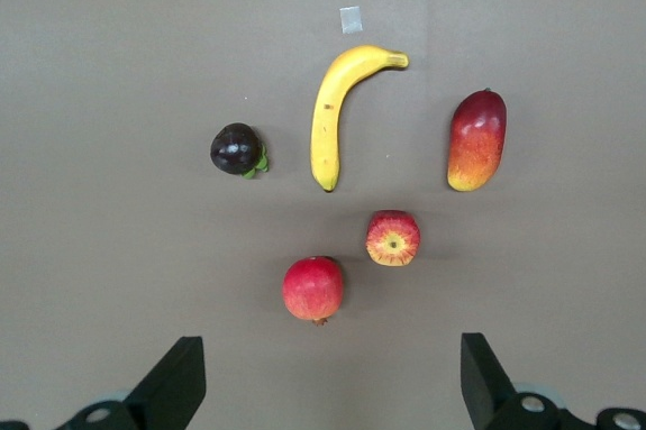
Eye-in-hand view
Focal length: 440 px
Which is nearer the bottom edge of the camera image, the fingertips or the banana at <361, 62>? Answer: The fingertips.
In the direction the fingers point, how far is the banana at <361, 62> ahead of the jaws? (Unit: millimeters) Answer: Approximately 358 millimeters.
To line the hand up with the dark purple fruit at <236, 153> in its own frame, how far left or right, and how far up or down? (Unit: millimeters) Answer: 137 millimeters to the left, 63 millimeters up.
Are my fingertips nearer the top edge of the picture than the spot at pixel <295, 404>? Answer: Yes.
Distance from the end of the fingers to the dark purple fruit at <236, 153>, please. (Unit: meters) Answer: Approximately 0.380 meters.
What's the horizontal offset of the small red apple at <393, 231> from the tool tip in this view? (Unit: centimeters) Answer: 4.6 centimeters to the right.
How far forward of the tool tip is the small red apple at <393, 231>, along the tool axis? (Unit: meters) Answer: Approximately 0.348 meters.
